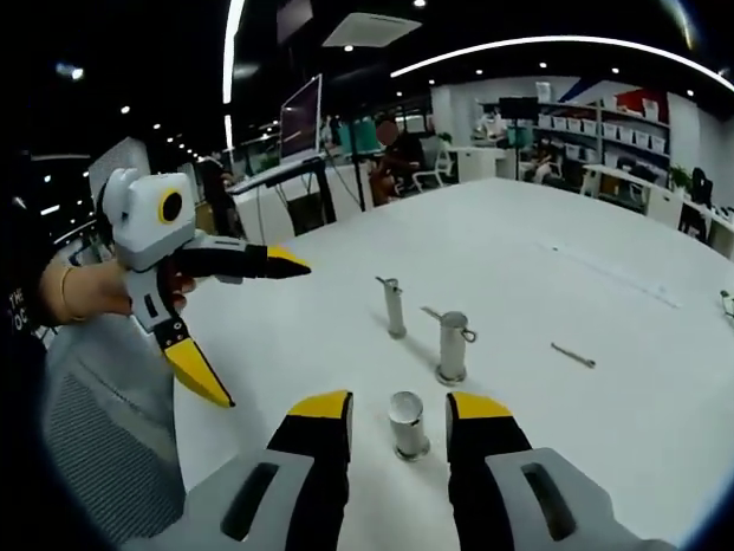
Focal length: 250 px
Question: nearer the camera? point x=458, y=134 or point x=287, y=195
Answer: Point x=287, y=195.

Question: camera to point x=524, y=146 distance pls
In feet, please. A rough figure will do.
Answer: 10 feet.

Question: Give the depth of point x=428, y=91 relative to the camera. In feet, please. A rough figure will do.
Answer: 15 feet.

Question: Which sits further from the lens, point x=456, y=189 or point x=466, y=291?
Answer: Point x=456, y=189.

